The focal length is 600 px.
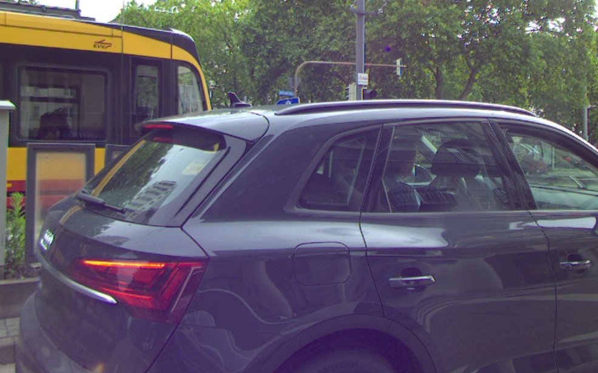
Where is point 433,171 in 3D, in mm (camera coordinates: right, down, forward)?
(684, -78, 3039)

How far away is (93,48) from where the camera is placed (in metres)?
10.2

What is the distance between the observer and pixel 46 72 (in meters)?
12.0

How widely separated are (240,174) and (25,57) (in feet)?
28.6

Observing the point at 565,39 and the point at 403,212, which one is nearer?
the point at 403,212

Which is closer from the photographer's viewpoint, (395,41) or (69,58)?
(69,58)

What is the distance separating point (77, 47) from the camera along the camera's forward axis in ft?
32.9

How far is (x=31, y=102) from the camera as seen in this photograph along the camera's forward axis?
32.0ft

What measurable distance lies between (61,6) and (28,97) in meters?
1.69

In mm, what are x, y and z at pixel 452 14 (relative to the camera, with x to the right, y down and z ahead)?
(9698, -10381, 36868)

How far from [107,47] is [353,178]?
8896 millimetres

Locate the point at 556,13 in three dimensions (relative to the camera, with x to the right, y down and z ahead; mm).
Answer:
(20114, -12968, 45495)

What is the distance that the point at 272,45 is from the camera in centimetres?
4484

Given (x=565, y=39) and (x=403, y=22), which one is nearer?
(x=403, y=22)

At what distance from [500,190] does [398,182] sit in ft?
3.12

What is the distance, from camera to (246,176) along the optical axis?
2.13 m

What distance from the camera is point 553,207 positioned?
109 inches

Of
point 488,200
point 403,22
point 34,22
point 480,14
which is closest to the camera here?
point 488,200

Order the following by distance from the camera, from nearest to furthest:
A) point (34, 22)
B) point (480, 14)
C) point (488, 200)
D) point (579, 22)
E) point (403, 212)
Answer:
1. point (488, 200)
2. point (403, 212)
3. point (34, 22)
4. point (480, 14)
5. point (579, 22)

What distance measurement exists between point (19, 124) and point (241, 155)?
8.52 meters

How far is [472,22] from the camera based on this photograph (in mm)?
35696

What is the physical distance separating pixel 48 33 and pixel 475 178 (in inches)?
348

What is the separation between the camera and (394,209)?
366 centimetres
